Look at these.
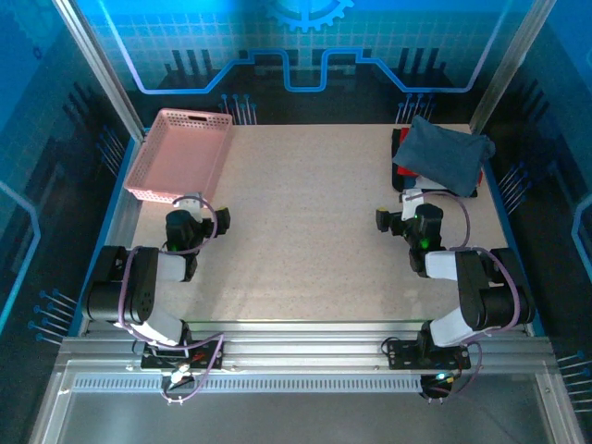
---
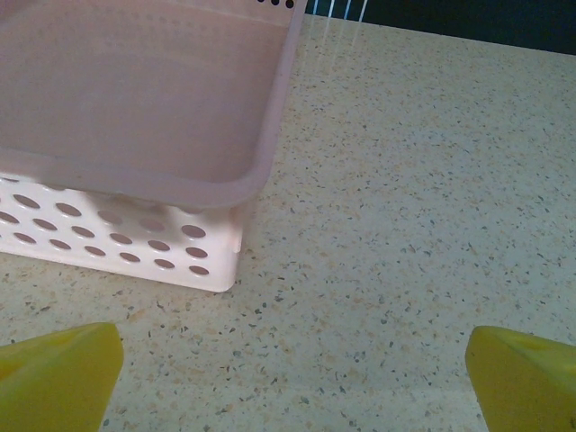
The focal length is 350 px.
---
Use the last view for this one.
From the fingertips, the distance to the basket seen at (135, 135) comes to 191mm.
